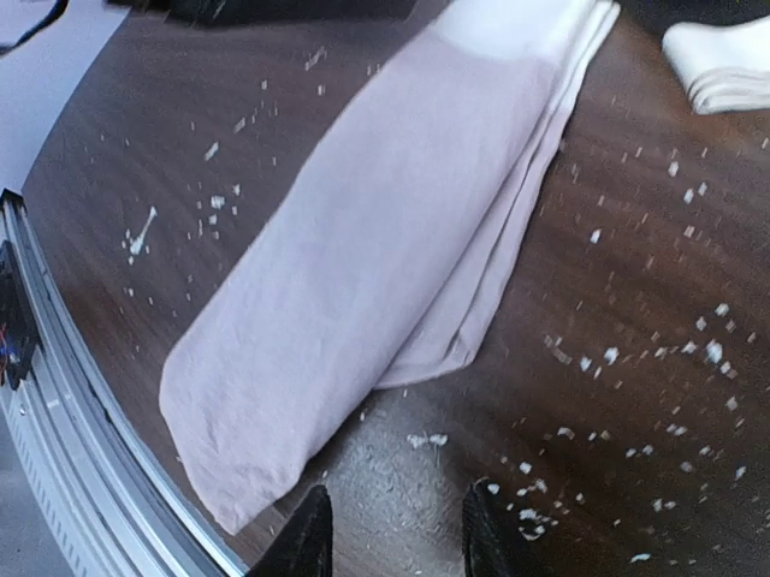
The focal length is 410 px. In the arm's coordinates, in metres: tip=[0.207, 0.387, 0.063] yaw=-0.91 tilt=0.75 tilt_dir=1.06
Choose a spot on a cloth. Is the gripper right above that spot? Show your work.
Cloth: at (367, 287)
Going straight down, the gripper lands at: (441, 472)
Offset right in the picture: about -0.024 m
Offset up in the picture: about 0.069 m
Picture right, in the arm's axes = (cos(yaw), sin(yaw)) = (cos(-0.91), sin(-0.91)) = (0.614, -0.790)
Picture up, in the arm's axes = (-sin(yaw), cos(yaw)) = (0.790, 0.614)
Move = offset right * picture right + offset up * picture up = -0.024 * (0.614, -0.790) + 0.069 * (0.790, 0.614) = (0.040, 0.061) m
New position = tip + move = (0.207, 0.387) + (0.040, 0.061) = (0.247, 0.448) m
Distance to move = sqrt(0.040^2 + 0.061^2) = 0.073 m
Lined up (within 0.02 m)? 0.073 >= 0.02, so no
